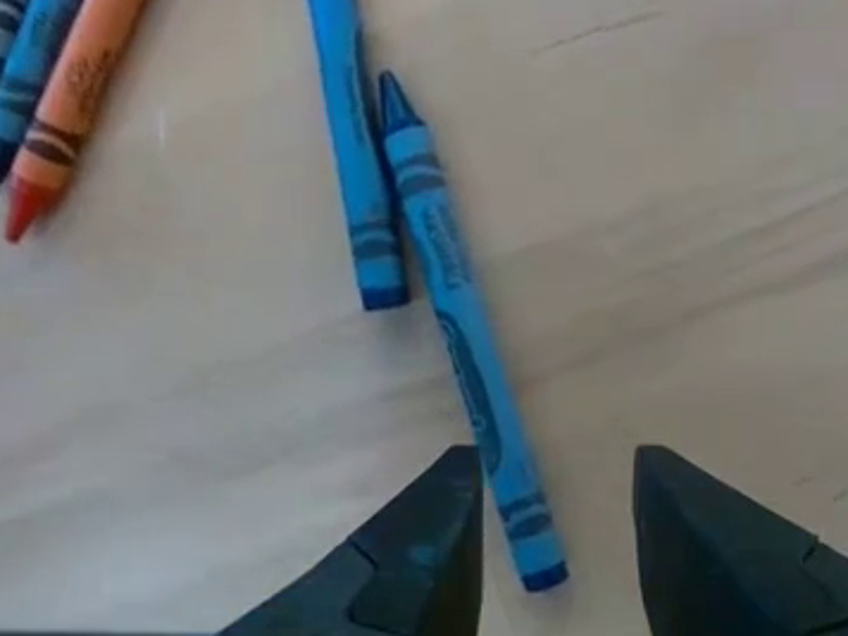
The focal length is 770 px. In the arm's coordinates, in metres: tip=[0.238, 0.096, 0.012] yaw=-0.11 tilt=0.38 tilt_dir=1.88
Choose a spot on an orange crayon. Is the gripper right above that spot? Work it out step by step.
Orange crayon: pixel (82, 60)
Spot straight below the gripper: (578, 461)
Error right in the picture ≈ -0.091 m
Error up in the picture ≈ 0.073 m
Picture right, in the arm's axes = (cos(yaw), sin(yaw)) = (cos(-0.11), sin(-0.11)) = (0.994, -0.110)
Picture up, in the arm's axes = (-sin(yaw), cos(yaw)) = (0.110, 0.994)
Move = error right × picture right + error up × picture up = -0.091 × (0.994, -0.110) + 0.073 × (0.110, 0.994) = (-0.082, 0.083) m
New position = tip + move = (0.238, 0.096) + (-0.082, 0.083) = (0.156, 0.179) m
Distance to move = √((-0.082)² + 0.083²) = 0.117 m
Lined up (within 0.02 m)? 0.117 ≥ 0.02, so no
